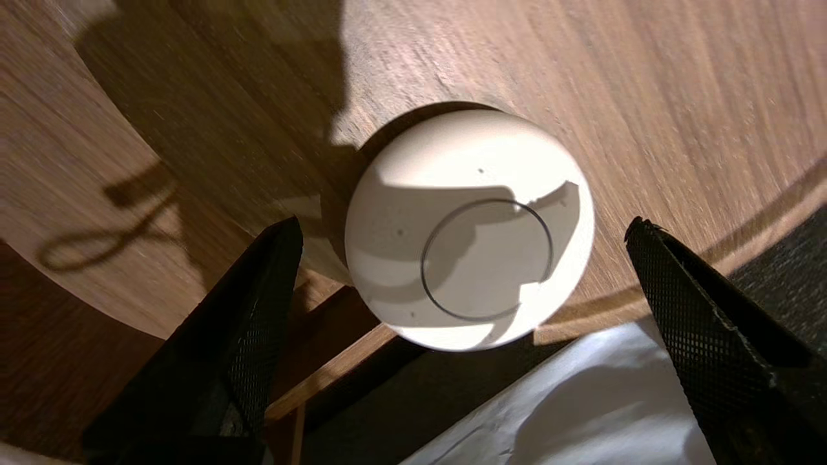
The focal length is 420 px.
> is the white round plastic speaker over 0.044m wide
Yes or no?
yes
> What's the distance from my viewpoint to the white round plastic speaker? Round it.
roughly 0.17m
